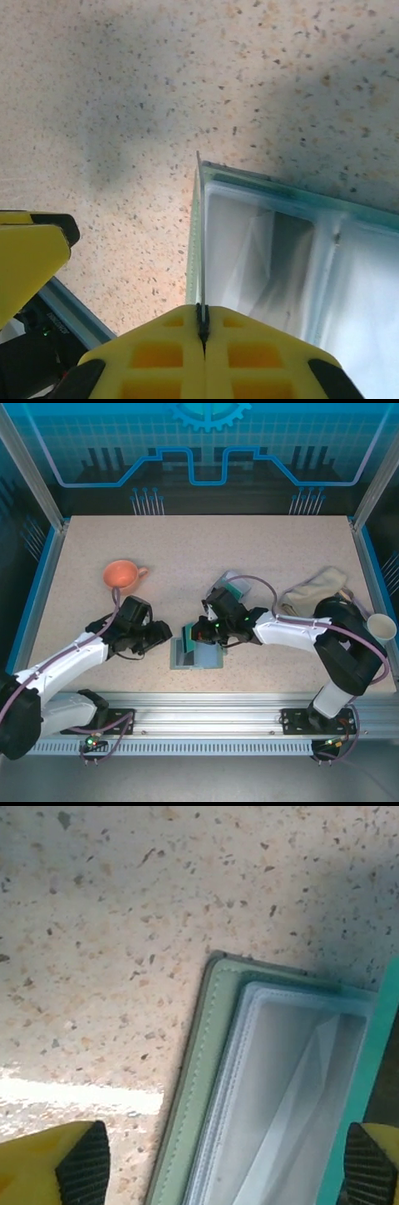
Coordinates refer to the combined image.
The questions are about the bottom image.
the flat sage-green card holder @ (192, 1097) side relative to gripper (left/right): left
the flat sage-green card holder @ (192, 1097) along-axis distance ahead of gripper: 5.3 centimeters
